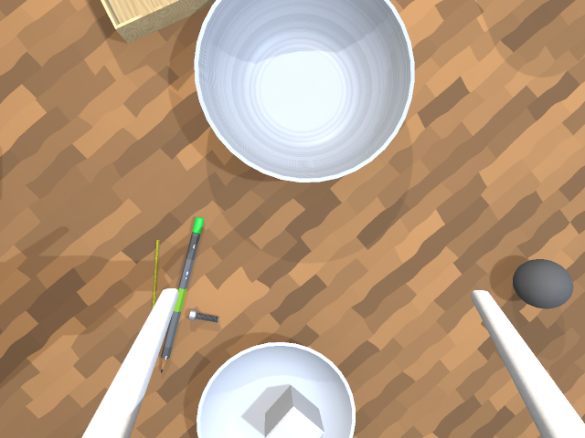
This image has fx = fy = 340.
<question>In image terms, is the ball @ (543, 284) left of the end effector?</question>
<answer>no</answer>
<question>Looking at this frame, how far are the fingertips from the bowl @ (304, 83)? Tell me briefly.</question>
<answer>22.9 centimeters.</answer>
<question>quick check: the driver bit @ (155, 273) left or right of the tool tip
Tell me briefly.</question>
<answer>Looks like left.</answer>
<question>Is the bolt @ (202, 317) beyond where the jaws end up after a 7 centimeters advance along their pointing direction?</question>
<answer>yes</answer>
<question>Which would be closer to the fingertips, pixel (560, 86) or the pencil @ (182, 290)? Answer in a sentence.</question>
<answer>The closer one is the pencil @ (182, 290).</answer>
<question>left or right of the gripper, the bowl @ (265, 382)? Answer in a sentence.</question>
<answer>The answer is left.</answer>
<question>Looking at the fingertips, which is closer: the cube @ (293, 417) or pixel (1, 28)? Answer in a sentence.</question>
<answer>The cube @ (293, 417) is nearer.</answer>
<question>Measure the gap from the fingertips to pixel (391, 367). Tell me briefly.</question>
<answer>Roughly 24.4 centimeters.</answer>
